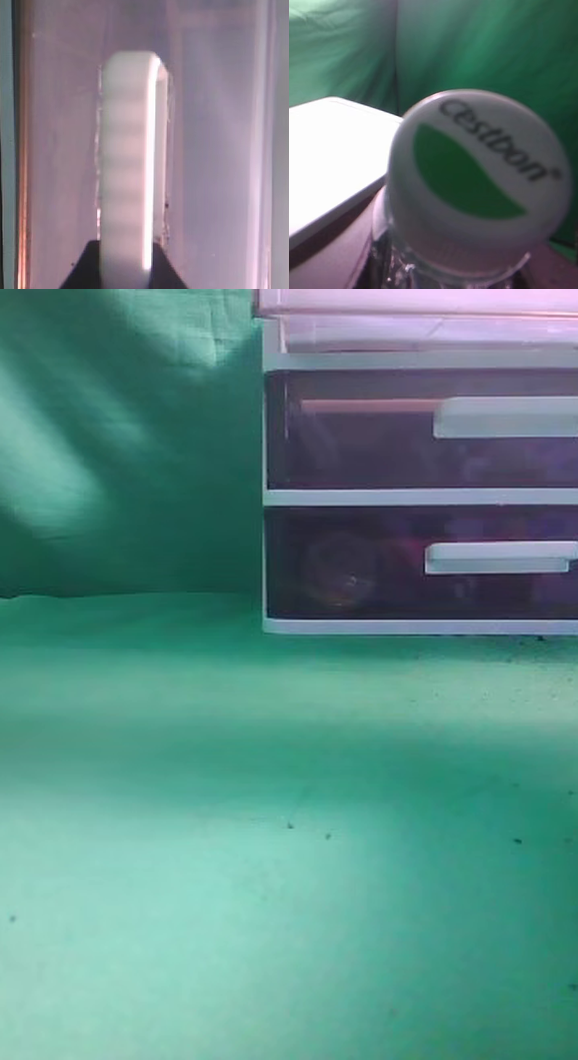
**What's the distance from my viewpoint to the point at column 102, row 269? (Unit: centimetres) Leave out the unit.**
10

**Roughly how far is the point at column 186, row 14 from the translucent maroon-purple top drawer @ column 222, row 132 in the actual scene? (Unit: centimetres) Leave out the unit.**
8

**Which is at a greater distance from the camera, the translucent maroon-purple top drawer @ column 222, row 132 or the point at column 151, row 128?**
translucent maroon-purple top drawer @ column 222, row 132

